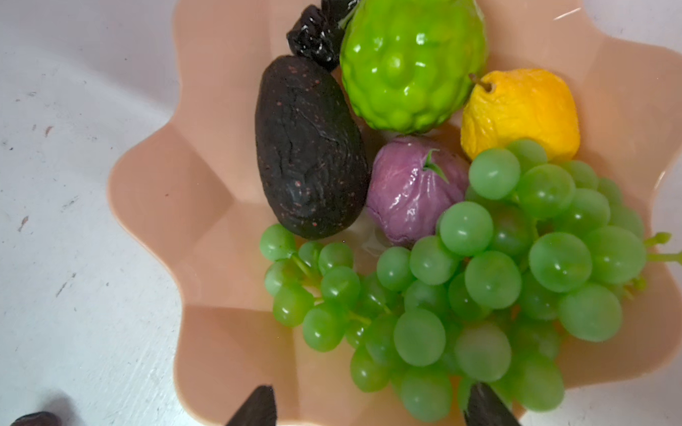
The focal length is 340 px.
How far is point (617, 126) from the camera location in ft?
0.470

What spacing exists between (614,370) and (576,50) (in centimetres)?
13.6

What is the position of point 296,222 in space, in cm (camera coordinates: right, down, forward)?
(-2.0, 0.4, 16.3)

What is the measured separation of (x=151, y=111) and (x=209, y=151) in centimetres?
9.4

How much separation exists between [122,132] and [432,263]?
23.9cm

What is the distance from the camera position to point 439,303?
0.126 meters

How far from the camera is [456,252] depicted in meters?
0.118

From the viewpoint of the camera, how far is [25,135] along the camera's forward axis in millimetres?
272

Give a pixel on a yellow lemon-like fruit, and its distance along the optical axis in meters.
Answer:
(521, 116), 0.132 meters

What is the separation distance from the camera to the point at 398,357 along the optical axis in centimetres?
12.6

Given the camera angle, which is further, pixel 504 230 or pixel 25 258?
pixel 25 258

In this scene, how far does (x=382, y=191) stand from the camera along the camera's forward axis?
15.8 cm

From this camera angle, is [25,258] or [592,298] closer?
[592,298]

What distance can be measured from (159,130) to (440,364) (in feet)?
0.549

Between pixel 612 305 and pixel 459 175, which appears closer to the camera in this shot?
pixel 612 305

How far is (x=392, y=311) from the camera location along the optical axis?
0.487 feet

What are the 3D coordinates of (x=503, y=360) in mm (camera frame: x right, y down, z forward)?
(52, 44, 105)

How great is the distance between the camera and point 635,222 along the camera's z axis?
12.0 centimetres
